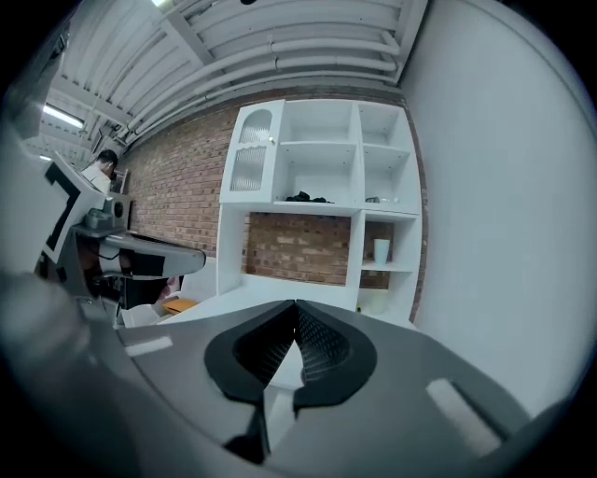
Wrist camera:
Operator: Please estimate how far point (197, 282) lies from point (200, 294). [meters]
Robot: 0.100 meters
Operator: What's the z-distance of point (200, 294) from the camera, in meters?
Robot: 0.935 meters
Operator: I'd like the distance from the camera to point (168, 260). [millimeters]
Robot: 104 millimeters
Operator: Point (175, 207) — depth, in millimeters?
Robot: 1132 millimeters
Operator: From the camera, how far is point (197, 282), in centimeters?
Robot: 94.3 centimeters
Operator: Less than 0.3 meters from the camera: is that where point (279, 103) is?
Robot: nope
